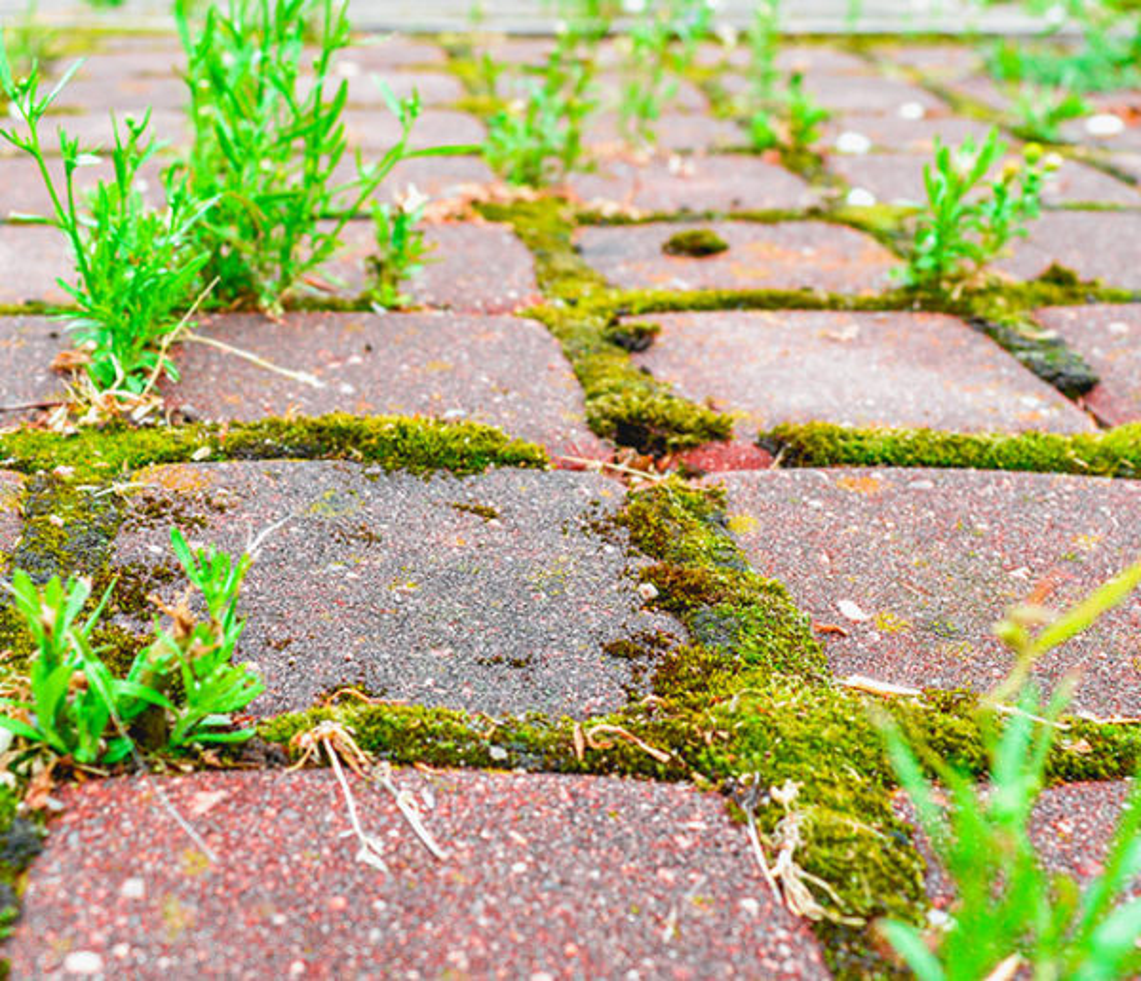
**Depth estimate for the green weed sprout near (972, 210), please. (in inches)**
Around 29.5 in.

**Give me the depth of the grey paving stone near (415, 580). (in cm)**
55.2 cm or so.

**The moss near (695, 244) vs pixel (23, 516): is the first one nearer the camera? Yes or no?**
no

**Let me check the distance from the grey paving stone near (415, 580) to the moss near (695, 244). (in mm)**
311 mm or so.

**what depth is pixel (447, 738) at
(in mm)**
Depth: 499 mm.

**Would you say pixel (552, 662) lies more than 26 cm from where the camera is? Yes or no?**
yes

